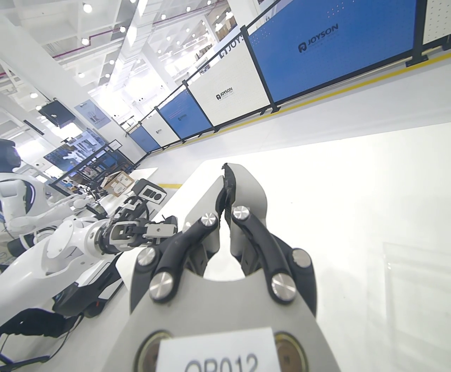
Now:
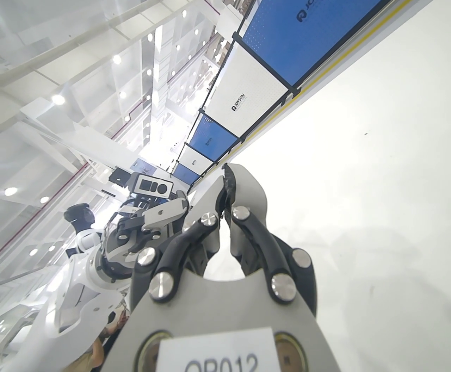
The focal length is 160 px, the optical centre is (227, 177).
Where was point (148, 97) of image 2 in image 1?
[122, 28]
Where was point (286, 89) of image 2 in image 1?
[268, 103]
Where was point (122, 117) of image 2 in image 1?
[78, 37]
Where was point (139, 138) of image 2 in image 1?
[95, 73]
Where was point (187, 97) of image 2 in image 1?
[171, 52]
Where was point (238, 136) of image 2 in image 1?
[213, 125]
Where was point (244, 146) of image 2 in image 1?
[216, 136]
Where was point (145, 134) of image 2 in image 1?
[105, 71]
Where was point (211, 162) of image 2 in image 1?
[178, 138]
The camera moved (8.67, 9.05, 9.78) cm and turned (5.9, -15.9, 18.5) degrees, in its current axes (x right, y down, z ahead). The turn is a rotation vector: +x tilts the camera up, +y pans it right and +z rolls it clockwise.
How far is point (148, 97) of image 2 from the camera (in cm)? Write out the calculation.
Match in image 1: (122, 28)
Lens distortion: small
Corrected for the turn = (122, 28) rotated by (-5.9, 15.9, -18.5) degrees = (152, 99)
Disparity in x = 152 - 148 = 4 px, too small to triangulate
Depth ≈ 627.5 cm
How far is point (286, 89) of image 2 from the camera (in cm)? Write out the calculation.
Match in image 1: (268, 103)
Lens distortion: small
Corrected for the turn = (268, 103) rotated by (-5.9, 15.9, -18.5) degrees = (290, 99)
Disparity in y = 99 - 89 = 10 px
Pixels from centre = 99 - 177 = -78 px
Depth = (focal length × move down - pixels from centre × move ahead) / disparity = (160 × 9.05 - (-78) × 9.78) / 10 = (1448 - (-762.84)) / 10 = 2210.84 / 10 = 221.1 cm
